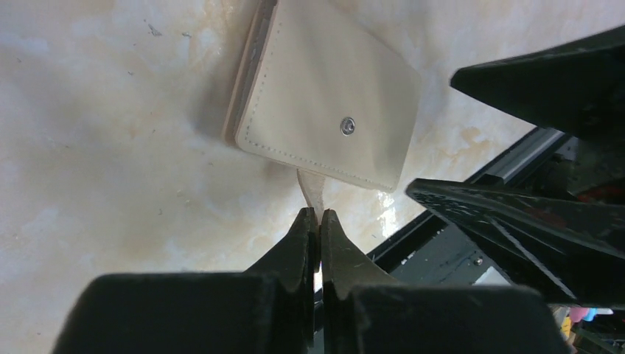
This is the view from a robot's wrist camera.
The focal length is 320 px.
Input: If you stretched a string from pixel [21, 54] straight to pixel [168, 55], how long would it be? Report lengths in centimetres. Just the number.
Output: 4.4
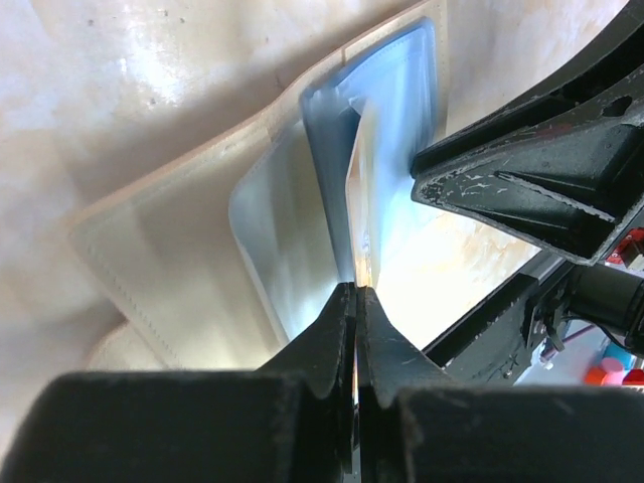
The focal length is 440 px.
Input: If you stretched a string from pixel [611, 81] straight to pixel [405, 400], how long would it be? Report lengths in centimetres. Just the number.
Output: 17.9
